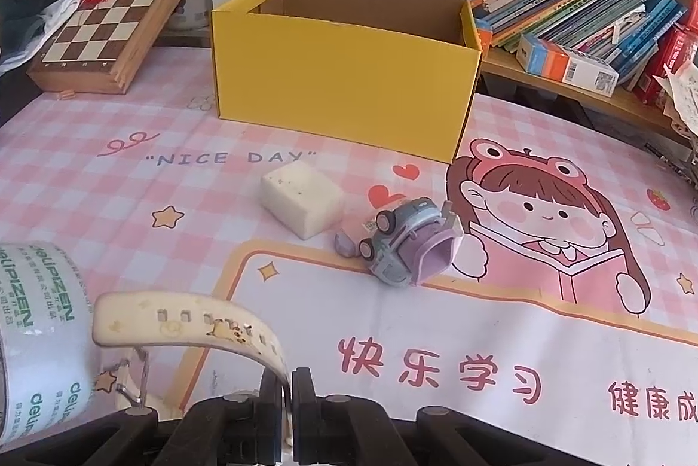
Of the box near (325, 55) and the white block near (298, 193), the more compact one in real life is the white block.
Taking the white block near (298, 193) as reference, the toy car near (411, 242) appears on the right side in the photo.
For the box near (325, 55) versus the white block near (298, 193) in the camera frame, the vertical direction is up.
Vertical direction in the photo, the toy car near (411, 242) to the box near (325, 55): up.
